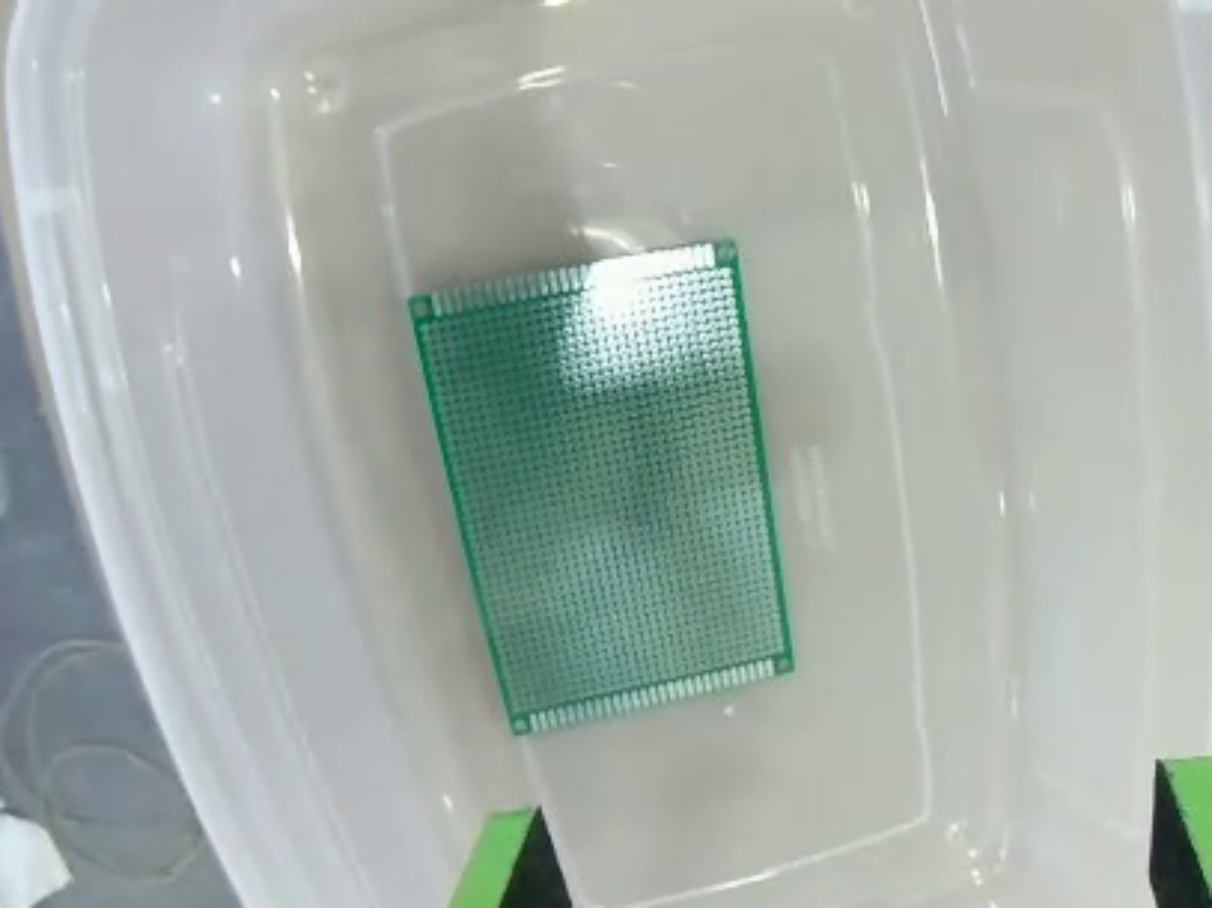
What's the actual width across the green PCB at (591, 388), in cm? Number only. 8.1
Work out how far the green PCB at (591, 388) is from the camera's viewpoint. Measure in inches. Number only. 10.4
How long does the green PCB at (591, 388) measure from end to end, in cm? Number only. 12.0
